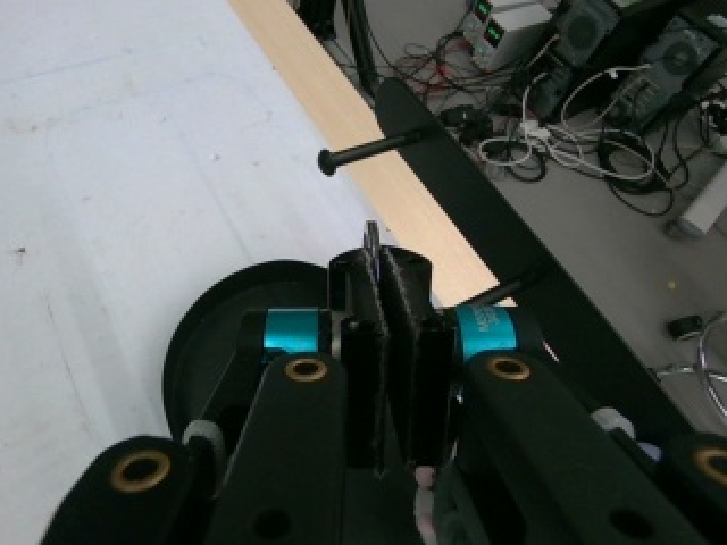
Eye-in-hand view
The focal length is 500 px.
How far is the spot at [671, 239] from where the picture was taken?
139.8 cm.
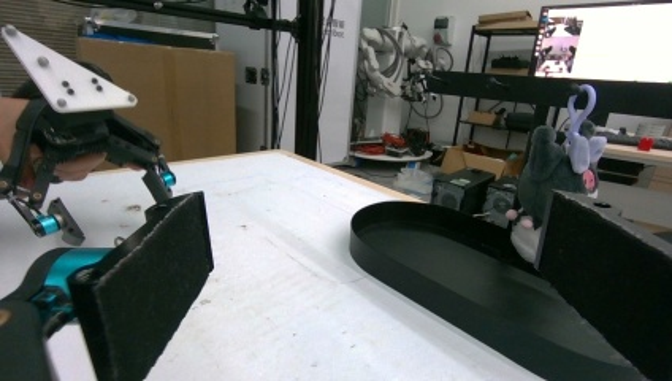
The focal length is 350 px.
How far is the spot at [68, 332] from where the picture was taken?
24.5 cm.
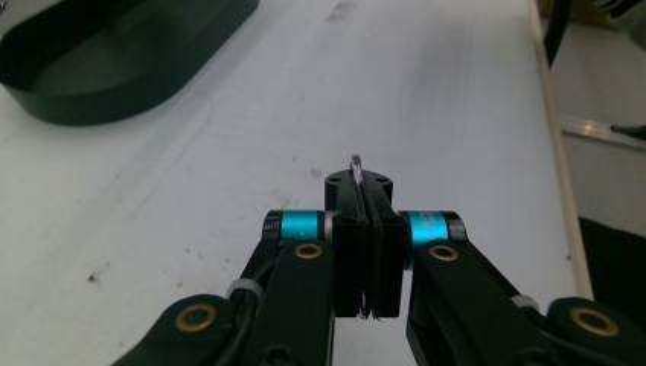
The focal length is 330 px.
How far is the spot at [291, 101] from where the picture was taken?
27.8 cm.
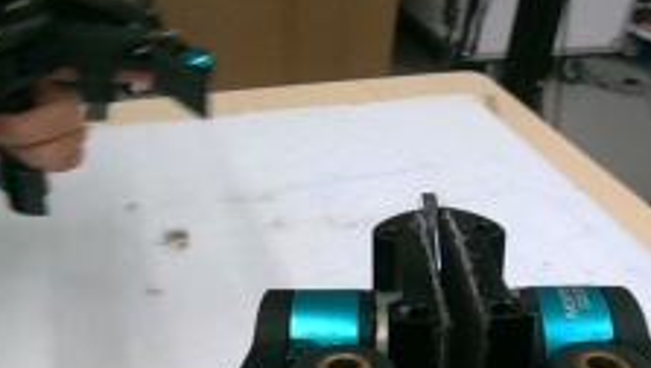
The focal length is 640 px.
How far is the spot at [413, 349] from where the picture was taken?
7.9 cm.
